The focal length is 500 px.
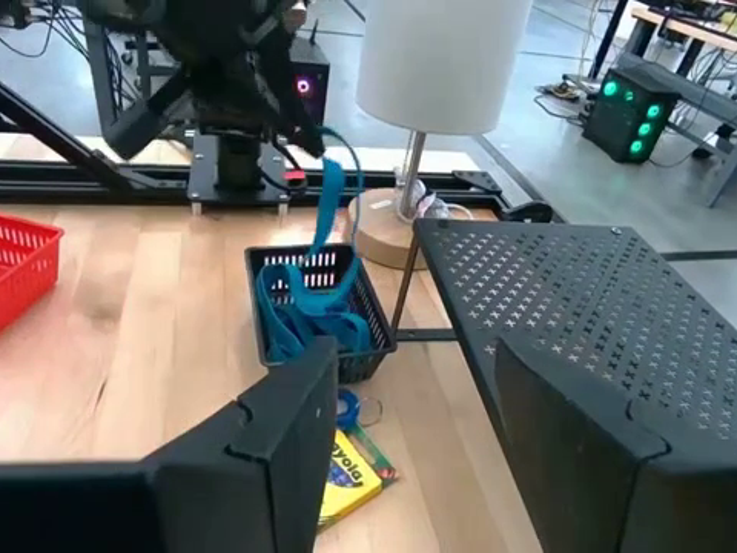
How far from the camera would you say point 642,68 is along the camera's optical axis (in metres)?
3.343

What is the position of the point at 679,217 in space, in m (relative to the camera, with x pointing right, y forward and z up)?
(1.769, 2.791, 0.336)

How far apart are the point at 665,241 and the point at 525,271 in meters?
2.587

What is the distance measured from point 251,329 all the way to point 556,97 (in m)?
4.339

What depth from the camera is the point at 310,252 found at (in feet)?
1.620

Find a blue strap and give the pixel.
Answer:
(327, 208)

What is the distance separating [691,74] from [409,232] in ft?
12.770

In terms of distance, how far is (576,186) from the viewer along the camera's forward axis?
292.8 centimetres

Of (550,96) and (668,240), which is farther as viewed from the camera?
(550,96)

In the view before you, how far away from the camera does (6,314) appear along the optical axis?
433 mm

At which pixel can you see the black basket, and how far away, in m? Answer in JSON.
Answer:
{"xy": [326, 314], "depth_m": 0.450}

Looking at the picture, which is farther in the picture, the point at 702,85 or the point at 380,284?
the point at 702,85

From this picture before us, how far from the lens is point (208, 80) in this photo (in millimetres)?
301

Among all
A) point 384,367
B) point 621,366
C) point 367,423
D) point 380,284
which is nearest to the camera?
point 621,366

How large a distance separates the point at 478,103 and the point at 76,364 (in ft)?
1.414

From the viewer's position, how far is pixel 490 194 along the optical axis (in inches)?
29.08

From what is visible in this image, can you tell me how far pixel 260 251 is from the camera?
49.7 cm

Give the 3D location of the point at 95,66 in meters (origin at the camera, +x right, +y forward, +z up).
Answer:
(-0.908, 1.659, 0.699)

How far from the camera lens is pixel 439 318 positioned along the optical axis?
1.751ft
